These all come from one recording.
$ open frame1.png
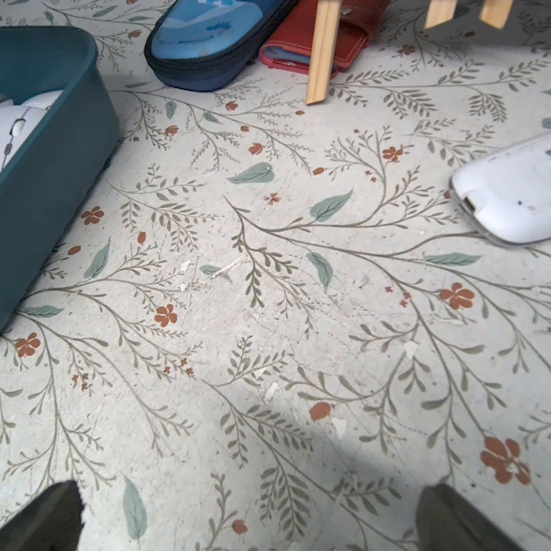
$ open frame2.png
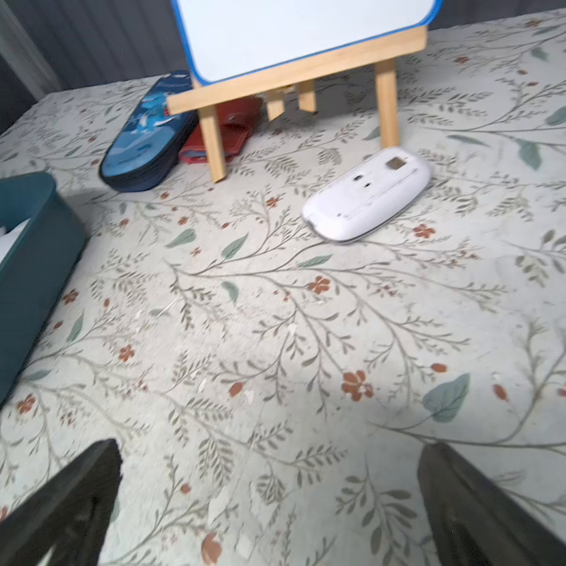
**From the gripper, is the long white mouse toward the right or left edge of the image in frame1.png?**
Right.

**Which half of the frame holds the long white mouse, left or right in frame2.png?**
Right.

